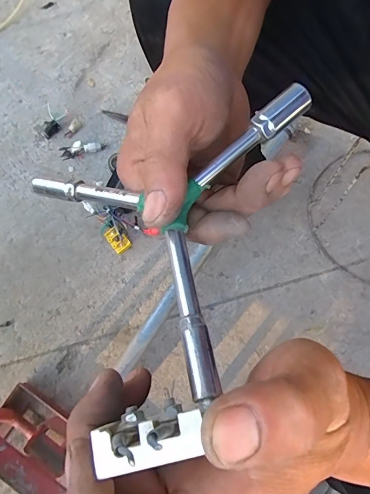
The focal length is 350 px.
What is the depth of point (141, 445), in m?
0.117
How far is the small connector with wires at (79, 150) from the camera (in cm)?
82.3
